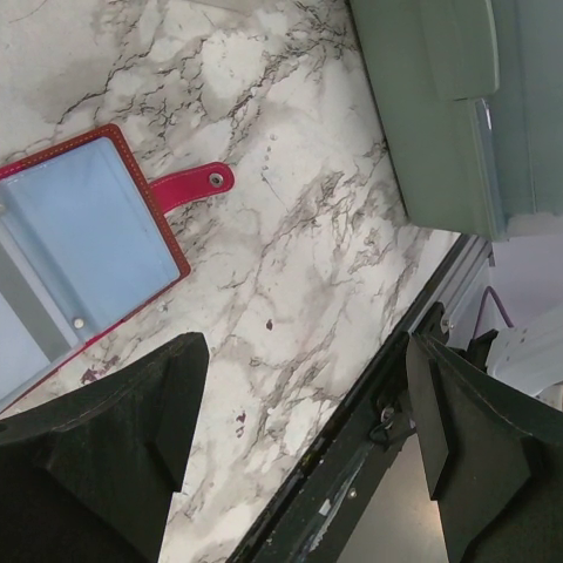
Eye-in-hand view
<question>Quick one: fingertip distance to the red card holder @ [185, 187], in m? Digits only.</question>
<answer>0.191</answer>
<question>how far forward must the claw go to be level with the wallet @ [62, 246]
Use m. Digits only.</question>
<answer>0.092</answer>
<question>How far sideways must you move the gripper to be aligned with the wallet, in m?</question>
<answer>0.134 to the left</answer>
